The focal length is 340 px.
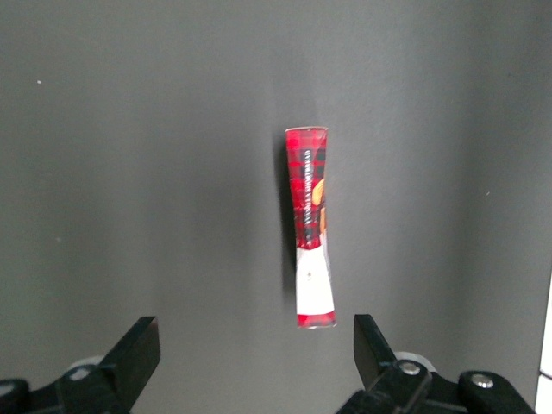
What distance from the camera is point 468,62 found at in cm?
41.7

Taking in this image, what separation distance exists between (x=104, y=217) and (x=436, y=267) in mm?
458

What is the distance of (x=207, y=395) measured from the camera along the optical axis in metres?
0.486

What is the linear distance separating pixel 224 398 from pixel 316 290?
26.3cm

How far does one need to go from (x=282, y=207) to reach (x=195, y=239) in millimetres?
127

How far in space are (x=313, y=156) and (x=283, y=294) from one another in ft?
0.701

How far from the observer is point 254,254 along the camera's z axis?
1.498 ft

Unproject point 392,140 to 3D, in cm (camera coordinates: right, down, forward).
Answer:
(14.7, -9.2, 43.2)

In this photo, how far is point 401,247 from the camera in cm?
44.9

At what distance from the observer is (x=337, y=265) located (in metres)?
0.455

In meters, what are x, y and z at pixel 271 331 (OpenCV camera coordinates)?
(-0.010, 0.169, 0.470)

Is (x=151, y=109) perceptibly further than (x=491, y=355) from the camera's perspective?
No

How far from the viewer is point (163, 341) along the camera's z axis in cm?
47.8

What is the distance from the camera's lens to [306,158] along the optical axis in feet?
1.102

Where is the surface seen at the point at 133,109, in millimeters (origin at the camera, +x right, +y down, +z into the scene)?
(-191, -134, 438)

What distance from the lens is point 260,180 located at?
1.456 ft

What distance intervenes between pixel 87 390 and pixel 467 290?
0.479 meters

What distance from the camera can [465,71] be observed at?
0.418 meters

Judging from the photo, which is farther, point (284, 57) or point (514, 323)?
point (514, 323)

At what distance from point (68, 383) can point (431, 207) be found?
0.436 metres
